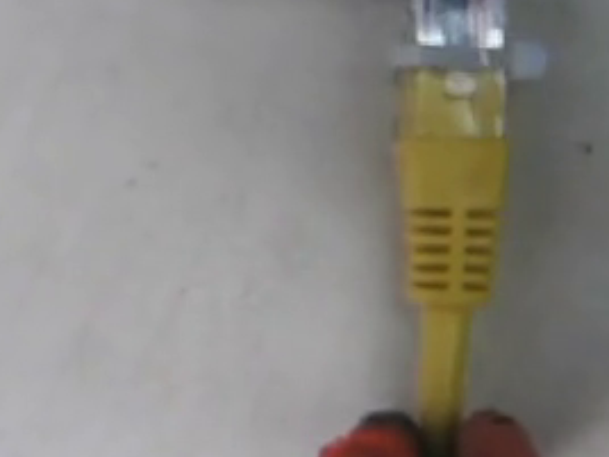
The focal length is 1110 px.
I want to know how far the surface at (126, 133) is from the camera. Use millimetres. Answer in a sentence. The estimated depth of the surface at (126, 133) from the camera is 132 mm.
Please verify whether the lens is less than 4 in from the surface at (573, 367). nope
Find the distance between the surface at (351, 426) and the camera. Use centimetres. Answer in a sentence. The z-distance from the camera to the surface at (351, 426) is 13.3 cm.
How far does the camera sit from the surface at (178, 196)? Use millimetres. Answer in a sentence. The range from the camera to the surface at (178, 196) is 132 mm.
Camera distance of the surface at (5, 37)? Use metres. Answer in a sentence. The camera is separated from the surface at (5, 37) by 0.132 m.
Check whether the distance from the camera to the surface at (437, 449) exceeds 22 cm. nope
